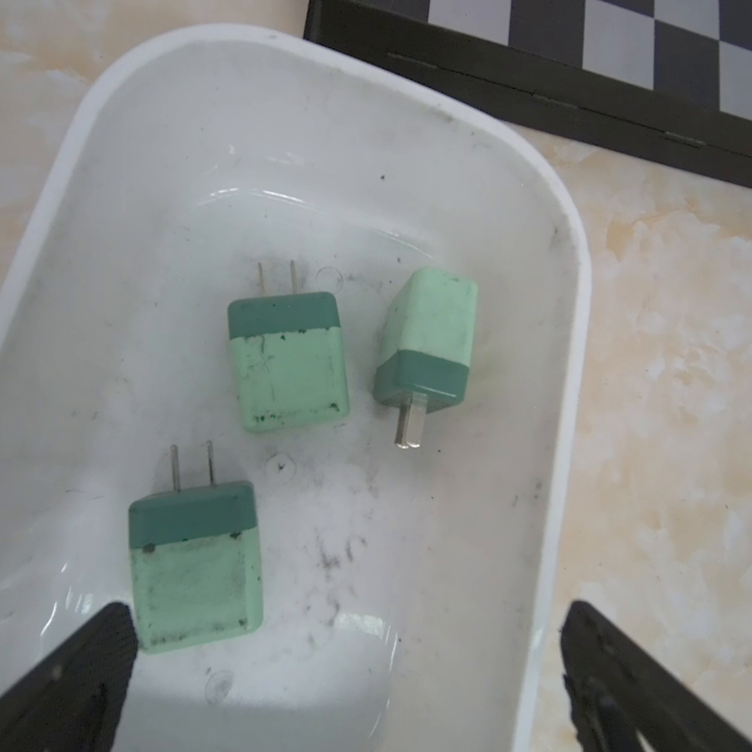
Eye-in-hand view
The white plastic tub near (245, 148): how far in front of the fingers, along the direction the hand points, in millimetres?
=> 131 mm
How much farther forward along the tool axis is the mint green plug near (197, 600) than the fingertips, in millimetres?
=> 34 mm
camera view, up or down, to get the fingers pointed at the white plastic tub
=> up
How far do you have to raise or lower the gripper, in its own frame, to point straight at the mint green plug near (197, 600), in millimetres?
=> down 34 mm
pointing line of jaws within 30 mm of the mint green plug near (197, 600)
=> no
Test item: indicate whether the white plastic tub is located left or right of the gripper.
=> left
